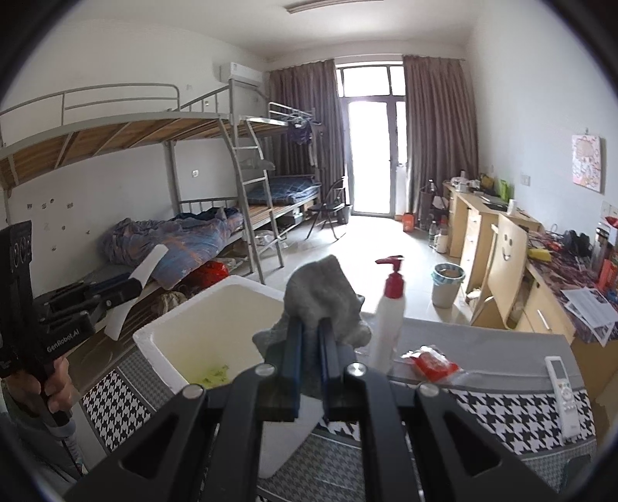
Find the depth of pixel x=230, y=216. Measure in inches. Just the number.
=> 74
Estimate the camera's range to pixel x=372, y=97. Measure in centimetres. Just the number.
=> 301
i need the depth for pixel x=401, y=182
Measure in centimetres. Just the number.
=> 342
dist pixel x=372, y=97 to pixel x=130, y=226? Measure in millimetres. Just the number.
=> 3737
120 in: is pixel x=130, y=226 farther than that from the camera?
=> no
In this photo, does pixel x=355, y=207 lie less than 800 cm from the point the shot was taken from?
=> yes
